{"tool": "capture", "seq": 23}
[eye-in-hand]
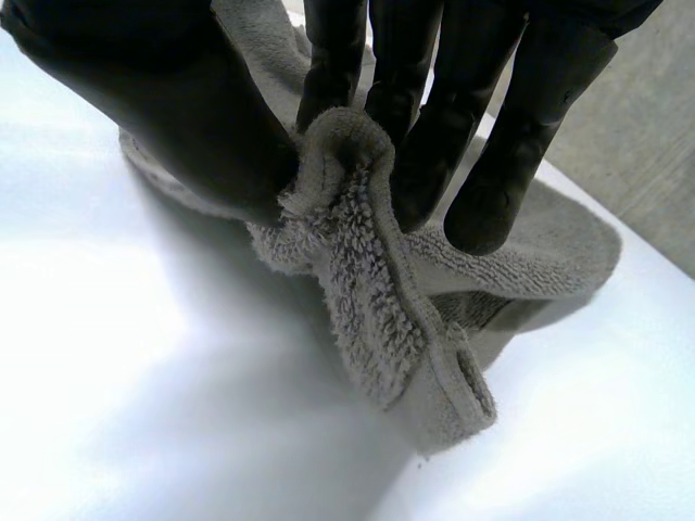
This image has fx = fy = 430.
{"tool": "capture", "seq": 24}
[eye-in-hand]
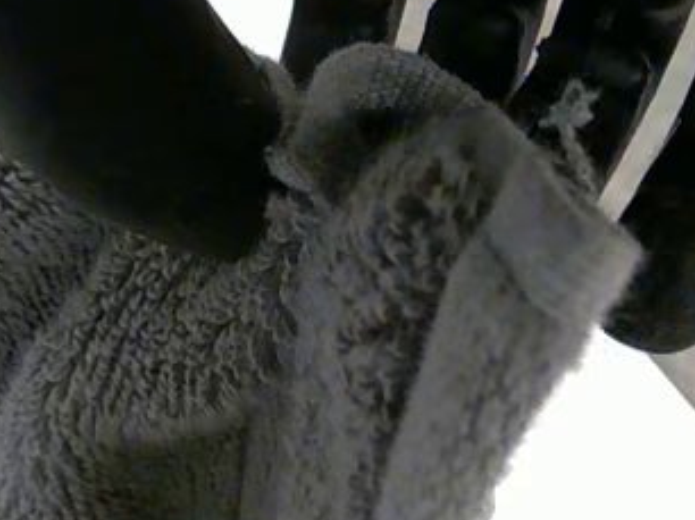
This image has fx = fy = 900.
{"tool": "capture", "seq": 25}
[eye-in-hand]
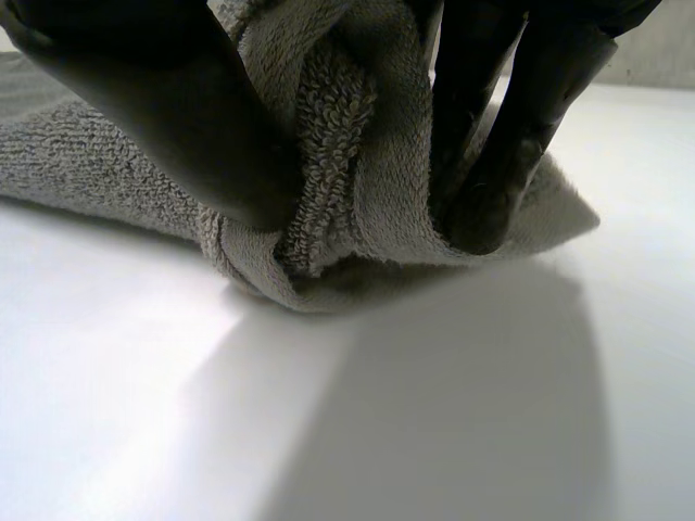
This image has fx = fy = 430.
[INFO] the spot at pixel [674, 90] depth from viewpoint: 0.544 m
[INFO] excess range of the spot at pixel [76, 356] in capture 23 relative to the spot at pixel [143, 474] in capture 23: 0.022 m
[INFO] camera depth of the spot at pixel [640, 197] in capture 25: 0.230 m
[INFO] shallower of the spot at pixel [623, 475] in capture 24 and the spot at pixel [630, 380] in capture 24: The spot at pixel [623, 475] in capture 24
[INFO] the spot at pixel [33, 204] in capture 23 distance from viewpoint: 0.212 m
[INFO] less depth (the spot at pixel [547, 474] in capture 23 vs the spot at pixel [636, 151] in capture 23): The spot at pixel [547, 474] in capture 23
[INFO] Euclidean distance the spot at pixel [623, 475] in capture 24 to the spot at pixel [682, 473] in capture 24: 0.079 m
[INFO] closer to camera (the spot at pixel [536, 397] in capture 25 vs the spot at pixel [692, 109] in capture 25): The spot at pixel [536, 397] in capture 25
